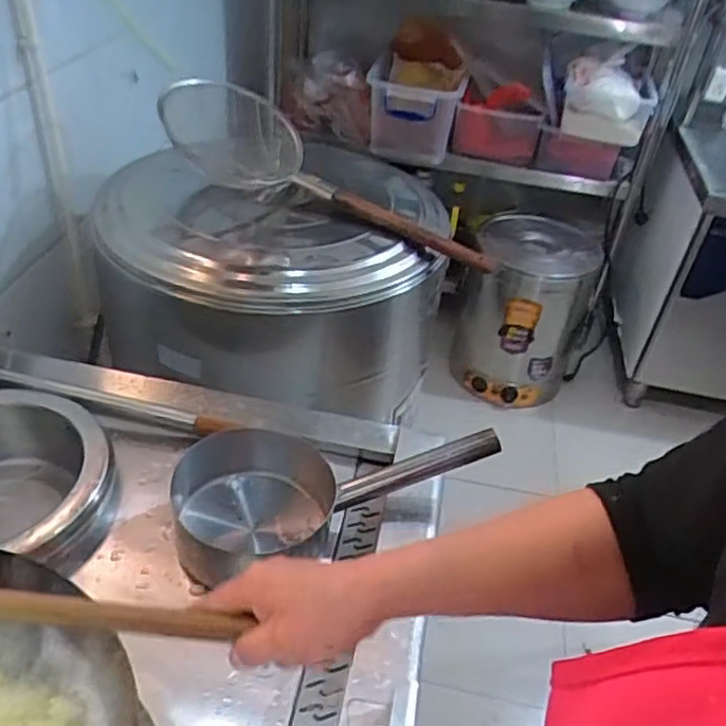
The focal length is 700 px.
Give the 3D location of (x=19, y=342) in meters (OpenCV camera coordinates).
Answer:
(-0.611, -0.037, 1.244)

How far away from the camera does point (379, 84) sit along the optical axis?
173.5cm

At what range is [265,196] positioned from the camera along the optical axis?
45.35 inches

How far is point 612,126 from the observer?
1734 millimetres

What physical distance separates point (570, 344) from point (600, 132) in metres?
0.577

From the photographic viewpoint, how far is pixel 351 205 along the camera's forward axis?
1127 mm

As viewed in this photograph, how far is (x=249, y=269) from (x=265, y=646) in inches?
25.17

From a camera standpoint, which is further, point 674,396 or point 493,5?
point 674,396

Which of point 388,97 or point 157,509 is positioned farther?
point 388,97

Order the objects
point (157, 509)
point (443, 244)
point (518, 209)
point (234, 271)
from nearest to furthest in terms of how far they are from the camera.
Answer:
point (157, 509), point (234, 271), point (443, 244), point (518, 209)

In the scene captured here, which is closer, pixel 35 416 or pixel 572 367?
pixel 35 416

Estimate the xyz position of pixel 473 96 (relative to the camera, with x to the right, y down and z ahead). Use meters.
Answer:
(0.283, -0.681, 1.788)

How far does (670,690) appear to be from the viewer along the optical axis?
284 mm

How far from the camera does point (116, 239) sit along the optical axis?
104.1 centimetres

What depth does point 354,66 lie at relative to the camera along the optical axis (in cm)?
190.6

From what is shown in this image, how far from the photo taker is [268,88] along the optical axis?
2.525 m

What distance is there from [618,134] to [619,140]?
0.015 metres

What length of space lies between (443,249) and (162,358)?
474 millimetres

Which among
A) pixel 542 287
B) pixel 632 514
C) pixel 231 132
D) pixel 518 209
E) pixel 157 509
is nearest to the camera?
pixel 632 514

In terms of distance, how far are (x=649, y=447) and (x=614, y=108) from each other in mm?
910

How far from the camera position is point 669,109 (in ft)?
5.730

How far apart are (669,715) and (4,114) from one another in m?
1.165

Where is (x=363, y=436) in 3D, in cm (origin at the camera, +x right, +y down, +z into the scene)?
(0.1, 9.7, 91.8)
